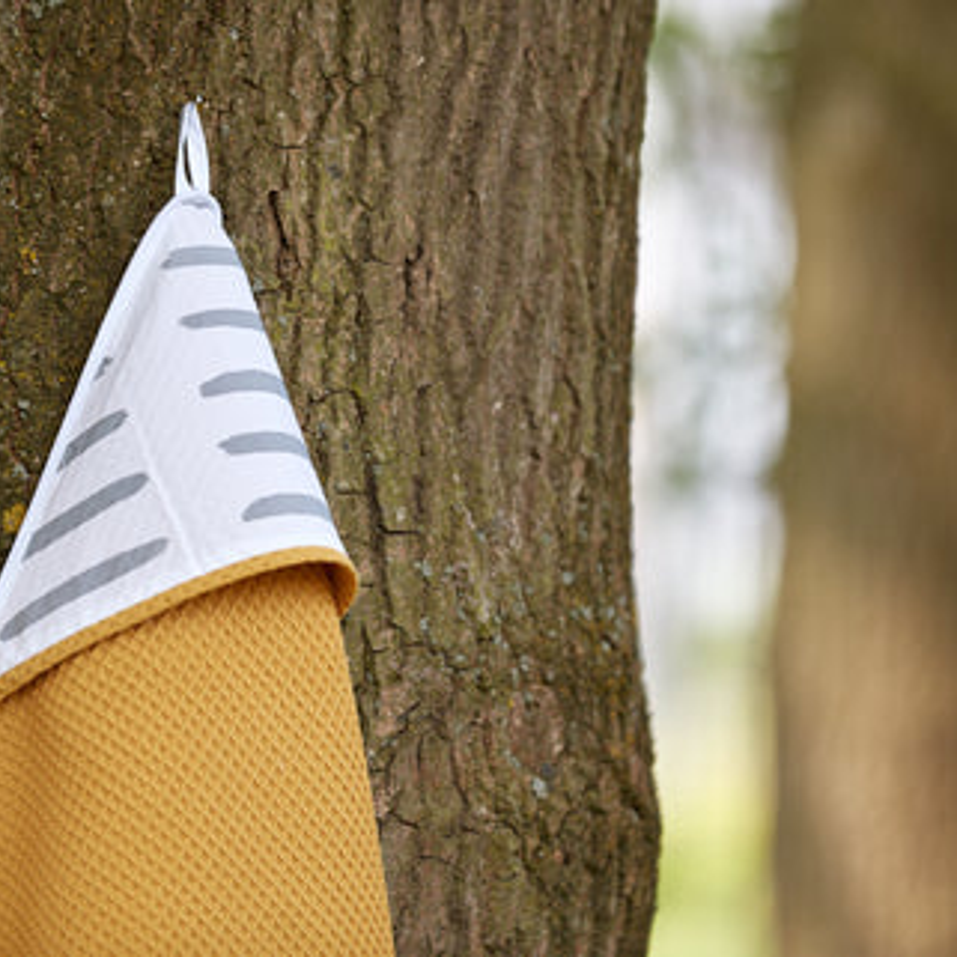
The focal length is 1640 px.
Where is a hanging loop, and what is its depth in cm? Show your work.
Location: (192, 156)
Edges: (189, 105), (192, 192)
Apparent size = sqrt((192 - 189)**2 + (192 - 105)**2) = 87 px
Physical size ~ 4.2 cm
Distance from the camera = focal length * physical size / apparent size = 1640 * 4.2 / 87 = 79.2 cm
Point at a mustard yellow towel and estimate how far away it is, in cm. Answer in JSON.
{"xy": [153, 797], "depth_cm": 74.0}
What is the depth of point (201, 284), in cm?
77.7
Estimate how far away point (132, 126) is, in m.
0.80
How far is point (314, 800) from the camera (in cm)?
76.4
